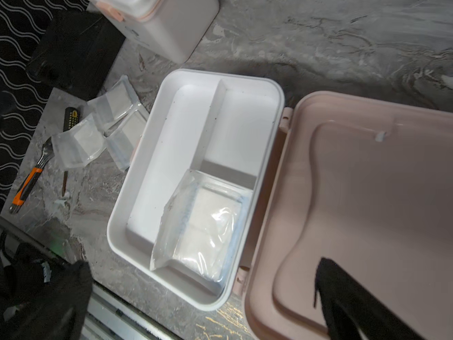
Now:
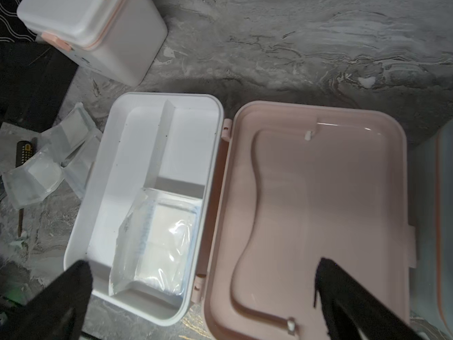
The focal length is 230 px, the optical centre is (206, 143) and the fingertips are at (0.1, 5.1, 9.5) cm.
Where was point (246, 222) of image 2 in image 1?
[296, 223]
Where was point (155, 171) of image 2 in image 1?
[202, 153]
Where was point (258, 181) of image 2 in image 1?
[315, 181]
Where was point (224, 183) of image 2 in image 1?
[277, 177]
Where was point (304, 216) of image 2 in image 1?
[364, 228]
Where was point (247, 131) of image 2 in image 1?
[307, 123]
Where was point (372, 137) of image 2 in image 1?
out of view
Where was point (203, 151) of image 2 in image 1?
[256, 140]
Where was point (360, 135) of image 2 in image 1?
[449, 144]
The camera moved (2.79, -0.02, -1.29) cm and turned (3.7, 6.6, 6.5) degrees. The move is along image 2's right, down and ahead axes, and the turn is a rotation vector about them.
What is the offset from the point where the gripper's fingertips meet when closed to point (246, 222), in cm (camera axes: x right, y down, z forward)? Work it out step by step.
Same point in image 1: (296, 223)
Lens distortion: small
With the camera's turn undone = (296, 223) rotated by (-3.7, -6.6, -6.5) degrees = (277, 227)
Parallax in x = 277 − 246 = 31 px
Pixels from centre = 277 − 206 = 71 px
Depth = (focal length × move right − pixels from centre × move ahead) / parallax = (230 × 2.79 − 71 × (-1.29)) / 31 = (641.7 − (-91.59)) / 31 = 733.29 / 31 = 23.7 cm
Right of the camera ≈ 4.1 cm
Down from the camera ≈ 7.6 cm
From the fingertips = (right, down, depth) − fingertips = (4.1, 7.6, 23.7) − (0.1, 5.1, 9.5) = (4.0, 2.5, 14.2) cm
Between the fingers? no
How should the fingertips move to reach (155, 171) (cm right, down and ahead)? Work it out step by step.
Same point in image 1: (202, 153)
Lens distortion: small
With the camera's turn undone = (202, 153) rotated by (-3.7, -6.6, -6.5) degrees = (177, 170)
Parallax in x = 177 − 155 = 22 px
Pixels from centre = 177 − 206 = -29 px
Depth = (focal length × move right − pixels from centre × move ahead) / parallax = (230 × 2.79 − (-29) × (-1.29)) / 22 = (641.7 − 37.41) / 22 = 604.29 / 22 = 27.5 cm
Right of the camera ≈ -6.1 cm
Down from the camera ≈ 3.1 cm
From the fingertips = (right, down, depth) − fingertips = (-6.1, 3.1, 27.5) − (0.1, 5.1, 9.5) = (-6.2, -2.0, 18.0) cm
Between the fingers? no
